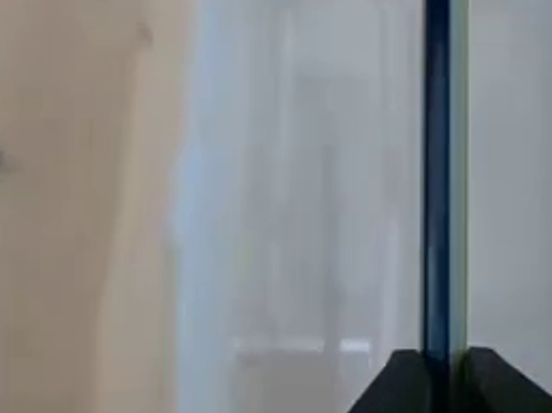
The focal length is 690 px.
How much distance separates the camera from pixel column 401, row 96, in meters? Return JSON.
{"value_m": 0.222}
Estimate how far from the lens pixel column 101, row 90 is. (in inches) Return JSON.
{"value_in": 8.6}
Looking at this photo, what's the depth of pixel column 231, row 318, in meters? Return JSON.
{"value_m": 0.201}
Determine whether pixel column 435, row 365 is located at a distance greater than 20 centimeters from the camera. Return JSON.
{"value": false}
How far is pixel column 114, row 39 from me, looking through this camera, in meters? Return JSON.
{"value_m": 0.223}
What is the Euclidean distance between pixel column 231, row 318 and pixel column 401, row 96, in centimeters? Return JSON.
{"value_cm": 8.8}
